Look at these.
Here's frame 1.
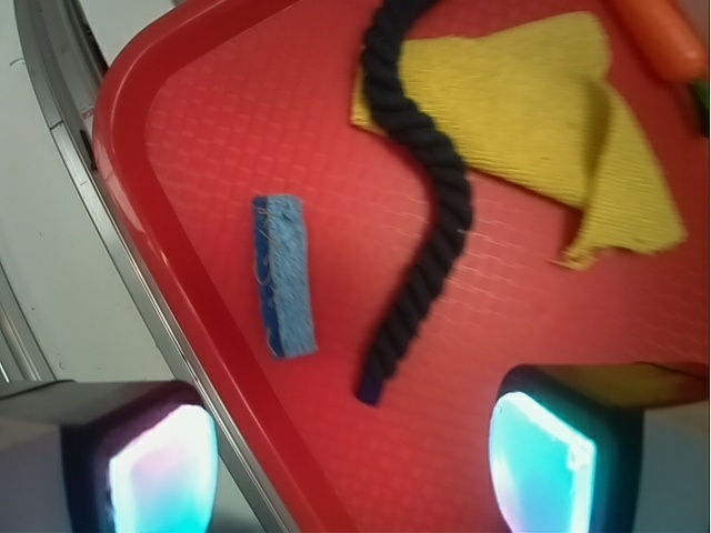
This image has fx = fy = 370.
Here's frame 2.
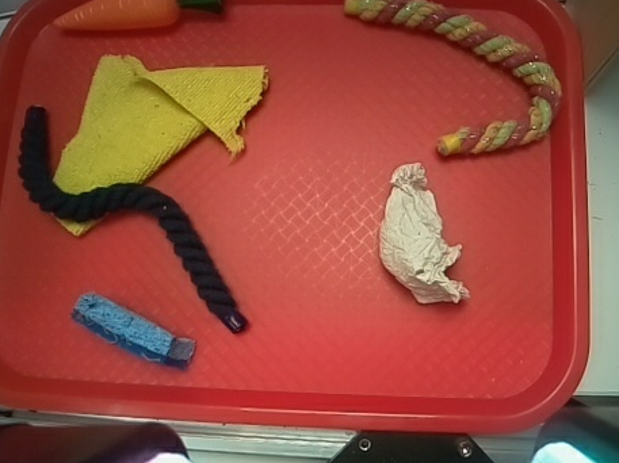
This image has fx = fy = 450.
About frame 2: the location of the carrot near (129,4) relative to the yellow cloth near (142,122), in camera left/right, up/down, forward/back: 0.6 inches left, 3.3 inches up and 0.0 inches forward
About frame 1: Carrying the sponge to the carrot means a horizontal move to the right in the frame.
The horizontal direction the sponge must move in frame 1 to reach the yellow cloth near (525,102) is right.
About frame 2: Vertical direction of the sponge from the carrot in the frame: down
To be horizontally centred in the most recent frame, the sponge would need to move right.
